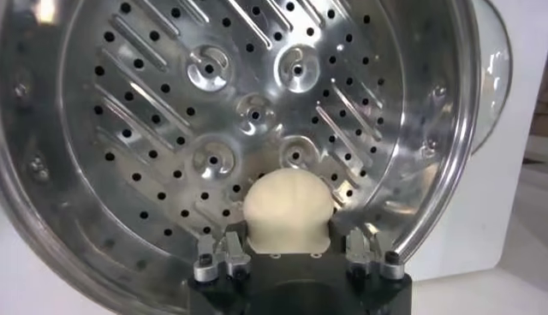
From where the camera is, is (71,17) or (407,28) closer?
(71,17)

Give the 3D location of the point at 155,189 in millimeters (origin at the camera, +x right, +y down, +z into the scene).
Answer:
(-100, 22, 233)

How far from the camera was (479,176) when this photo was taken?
0.50 m

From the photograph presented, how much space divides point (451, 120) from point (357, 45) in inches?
3.87

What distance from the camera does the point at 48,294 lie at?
37.0 centimetres

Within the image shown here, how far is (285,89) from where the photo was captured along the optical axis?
0.23 m

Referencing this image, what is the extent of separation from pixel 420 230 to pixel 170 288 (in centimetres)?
20.3

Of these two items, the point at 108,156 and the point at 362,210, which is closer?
the point at 108,156

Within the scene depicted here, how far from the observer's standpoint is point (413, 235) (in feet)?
0.72

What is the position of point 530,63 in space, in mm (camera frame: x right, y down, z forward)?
(429, -167, 471)

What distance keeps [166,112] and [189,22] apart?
0.07m

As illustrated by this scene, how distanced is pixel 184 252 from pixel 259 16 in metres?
0.21

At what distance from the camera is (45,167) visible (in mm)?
177

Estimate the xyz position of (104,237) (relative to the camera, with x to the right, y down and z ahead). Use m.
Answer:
(-0.127, 0.055, 0.207)

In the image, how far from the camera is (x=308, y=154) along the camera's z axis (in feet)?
0.84

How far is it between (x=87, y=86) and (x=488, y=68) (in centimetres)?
55.2

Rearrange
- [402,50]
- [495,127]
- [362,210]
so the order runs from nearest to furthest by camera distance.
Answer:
1. [402,50]
2. [362,210]
3. [495,127]

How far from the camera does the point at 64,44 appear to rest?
185 mm

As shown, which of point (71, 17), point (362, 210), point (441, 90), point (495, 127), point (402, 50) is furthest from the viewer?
point (495, 127)

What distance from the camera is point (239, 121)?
23.2cm

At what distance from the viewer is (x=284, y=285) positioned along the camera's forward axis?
13.8 centimetres

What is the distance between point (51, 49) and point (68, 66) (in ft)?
0.05

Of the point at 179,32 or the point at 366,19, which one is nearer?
the point at 179,32
